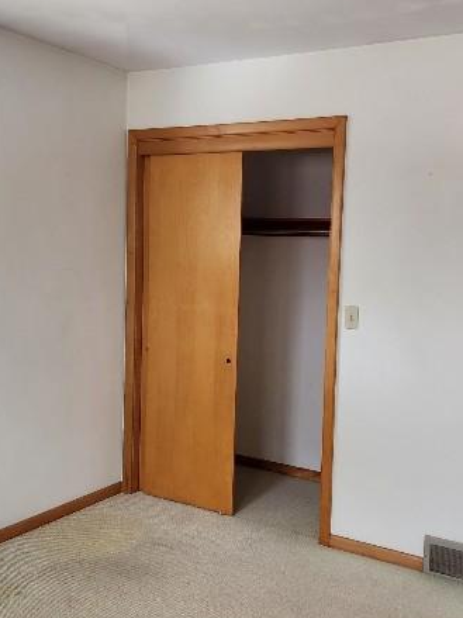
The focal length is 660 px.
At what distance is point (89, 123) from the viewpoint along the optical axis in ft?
11.5

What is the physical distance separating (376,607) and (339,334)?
119 cm

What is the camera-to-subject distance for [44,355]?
338 centimetres

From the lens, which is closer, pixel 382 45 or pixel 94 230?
pixel 382 45

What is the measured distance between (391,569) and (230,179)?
2.08 m

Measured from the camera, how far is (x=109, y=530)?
3.40m

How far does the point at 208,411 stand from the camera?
3.67 meters

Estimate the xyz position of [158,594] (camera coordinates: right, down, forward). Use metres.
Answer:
(-0.30, 1.18, 2.77)

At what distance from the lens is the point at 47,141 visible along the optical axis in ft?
10.8

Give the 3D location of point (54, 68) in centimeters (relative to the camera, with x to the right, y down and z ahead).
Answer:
(-88, -119, 328)

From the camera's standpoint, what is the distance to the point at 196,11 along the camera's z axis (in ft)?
8.67

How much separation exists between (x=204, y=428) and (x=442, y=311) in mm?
1510

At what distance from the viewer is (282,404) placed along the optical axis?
4.35m

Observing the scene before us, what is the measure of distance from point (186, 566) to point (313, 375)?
1.59 m

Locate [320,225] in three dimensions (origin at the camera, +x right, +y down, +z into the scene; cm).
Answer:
(55, -51, 402)

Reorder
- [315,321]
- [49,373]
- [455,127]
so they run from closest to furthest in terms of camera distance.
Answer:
1. [455,127]
2. [49,373]
3. [315,321]

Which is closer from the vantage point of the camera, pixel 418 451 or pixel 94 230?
pixel 418 451

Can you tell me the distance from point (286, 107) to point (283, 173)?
1.07 metres

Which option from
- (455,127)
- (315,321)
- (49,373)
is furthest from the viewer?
(315,321)

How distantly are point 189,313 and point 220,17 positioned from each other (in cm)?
159

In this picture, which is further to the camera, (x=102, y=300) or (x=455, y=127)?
(x=102, y=300)

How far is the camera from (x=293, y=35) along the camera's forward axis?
2.90 metres

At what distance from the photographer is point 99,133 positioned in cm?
358
